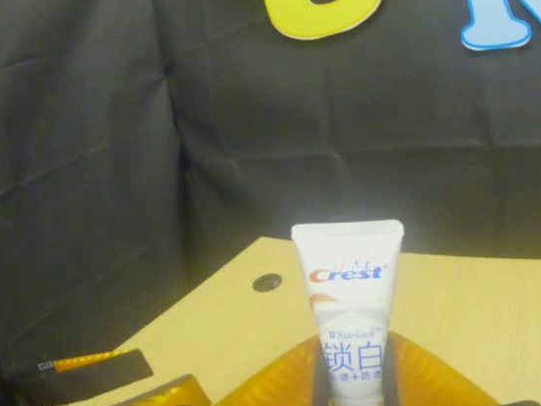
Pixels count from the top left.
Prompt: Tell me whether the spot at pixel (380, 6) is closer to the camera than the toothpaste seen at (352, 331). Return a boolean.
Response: false

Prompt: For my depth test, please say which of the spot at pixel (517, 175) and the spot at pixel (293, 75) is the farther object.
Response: the spot at pixel (293, 75)

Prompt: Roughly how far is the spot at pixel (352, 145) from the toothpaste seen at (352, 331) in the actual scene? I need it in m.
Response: 0.532 m

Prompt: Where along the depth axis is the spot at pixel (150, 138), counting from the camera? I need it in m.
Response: 0.877 m

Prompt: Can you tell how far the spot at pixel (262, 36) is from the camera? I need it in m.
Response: 0.622 m

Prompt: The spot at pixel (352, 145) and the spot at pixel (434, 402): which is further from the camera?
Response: the spot at pixel (352, 145)

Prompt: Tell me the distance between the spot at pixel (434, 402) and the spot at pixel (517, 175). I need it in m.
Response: 0.484 m

